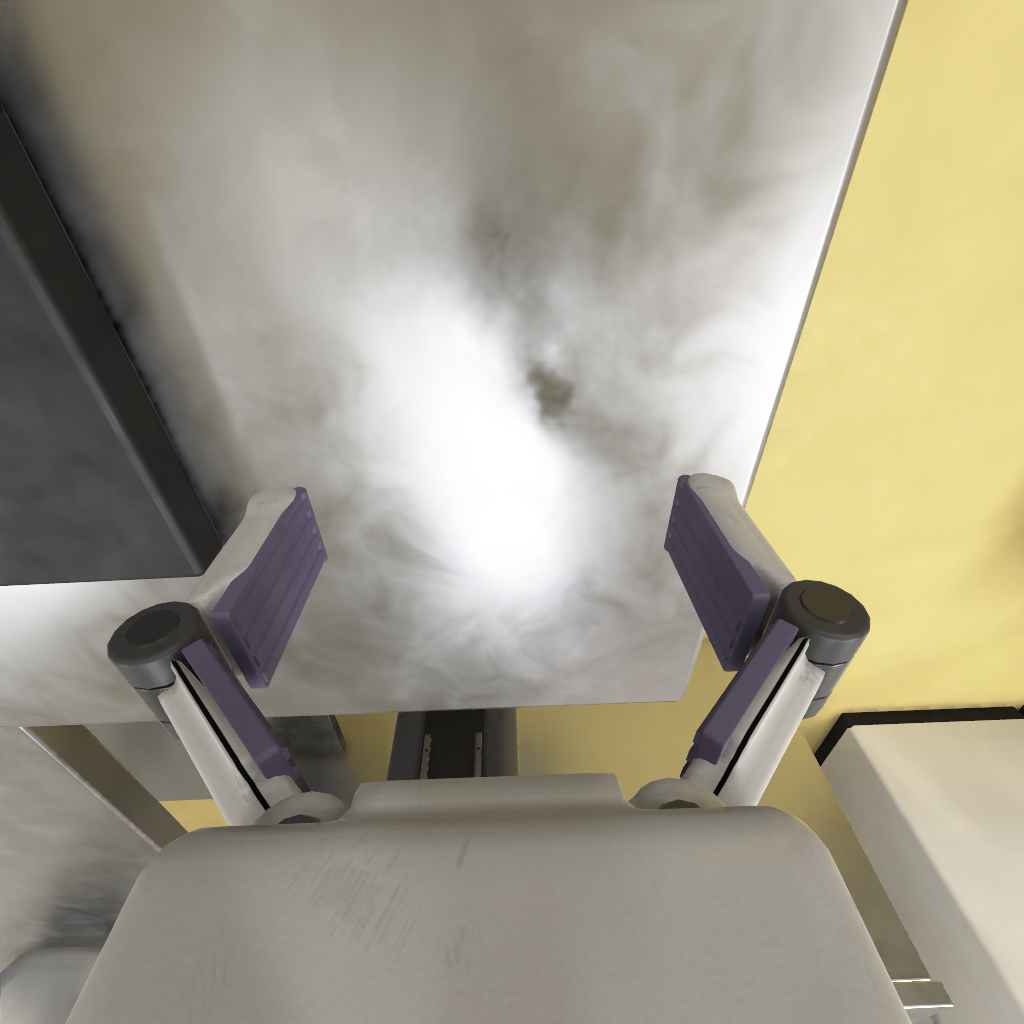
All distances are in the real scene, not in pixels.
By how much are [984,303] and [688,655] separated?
1.255 m

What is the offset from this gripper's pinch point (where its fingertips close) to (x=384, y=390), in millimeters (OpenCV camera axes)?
(-60, -63, 115)

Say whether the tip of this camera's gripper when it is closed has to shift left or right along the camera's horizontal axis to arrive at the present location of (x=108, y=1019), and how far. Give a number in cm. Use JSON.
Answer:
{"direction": "left", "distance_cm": 2.8}

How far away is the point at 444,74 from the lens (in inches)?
7.10

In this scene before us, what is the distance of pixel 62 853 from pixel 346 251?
834 mm

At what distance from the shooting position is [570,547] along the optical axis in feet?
1.041

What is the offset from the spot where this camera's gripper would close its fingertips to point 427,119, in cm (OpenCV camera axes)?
(-2.7, -15.0, 5.1)

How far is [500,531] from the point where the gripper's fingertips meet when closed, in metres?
0.172

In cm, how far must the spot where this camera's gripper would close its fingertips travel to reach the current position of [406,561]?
19.7

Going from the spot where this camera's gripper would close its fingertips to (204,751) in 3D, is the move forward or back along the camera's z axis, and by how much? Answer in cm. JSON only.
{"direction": "back", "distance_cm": 5.8}

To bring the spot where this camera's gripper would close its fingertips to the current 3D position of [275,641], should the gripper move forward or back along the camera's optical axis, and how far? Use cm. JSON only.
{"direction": "back", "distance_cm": 2.5}

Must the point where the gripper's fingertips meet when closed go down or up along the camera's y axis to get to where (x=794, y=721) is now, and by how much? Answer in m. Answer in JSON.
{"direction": "down", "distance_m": 0.033}

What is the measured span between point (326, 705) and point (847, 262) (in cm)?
123.7

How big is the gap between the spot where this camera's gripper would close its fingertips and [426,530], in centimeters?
17.6

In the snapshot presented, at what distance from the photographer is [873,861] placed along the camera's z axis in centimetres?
186.5

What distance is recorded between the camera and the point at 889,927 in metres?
1.091

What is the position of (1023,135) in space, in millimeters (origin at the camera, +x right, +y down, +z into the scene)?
(929, -683, 898)

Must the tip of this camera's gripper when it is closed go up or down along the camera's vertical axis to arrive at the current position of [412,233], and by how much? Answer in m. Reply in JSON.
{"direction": "up", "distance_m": 0.119}

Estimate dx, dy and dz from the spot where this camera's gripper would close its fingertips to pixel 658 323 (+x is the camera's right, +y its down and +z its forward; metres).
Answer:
(0.074, -0.091, 0.099)

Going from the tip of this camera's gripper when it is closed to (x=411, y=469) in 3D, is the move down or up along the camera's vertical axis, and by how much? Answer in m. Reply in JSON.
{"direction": "up", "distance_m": 0.025}
